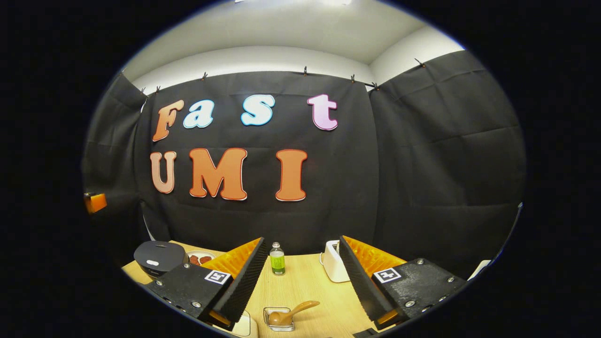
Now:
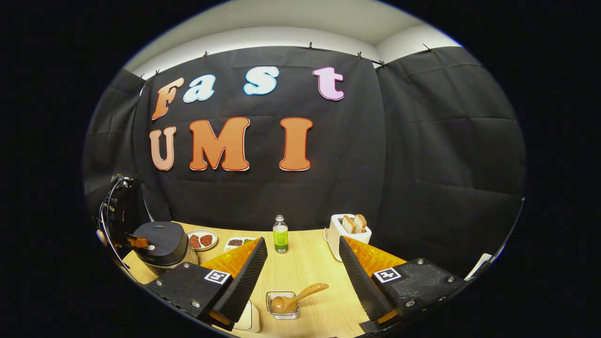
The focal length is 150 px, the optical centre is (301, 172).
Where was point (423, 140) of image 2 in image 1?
[415, 165]
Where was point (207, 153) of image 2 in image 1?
[207, 181]
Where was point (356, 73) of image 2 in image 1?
[349, 99]
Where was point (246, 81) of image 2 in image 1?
[243, 111]
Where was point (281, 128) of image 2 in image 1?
[277, 160]
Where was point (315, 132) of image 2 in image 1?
[310, 163]
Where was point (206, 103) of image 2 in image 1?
[205, 130]
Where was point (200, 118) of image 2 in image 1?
[199, 146]
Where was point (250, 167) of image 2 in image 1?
[248, 197]
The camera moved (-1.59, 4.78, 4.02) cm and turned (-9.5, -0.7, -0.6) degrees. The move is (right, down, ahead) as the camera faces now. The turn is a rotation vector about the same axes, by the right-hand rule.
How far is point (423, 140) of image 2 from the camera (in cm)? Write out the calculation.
In image 1: (415, 165)
Lens distortion: too large to triangulate
Depth by eye ≈ 58.2 cm
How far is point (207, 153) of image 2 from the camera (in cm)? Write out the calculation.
In image 1: (207, 181)
Lens distortion: too large to triangulate
Depth by eye ≈ 70.3 cm
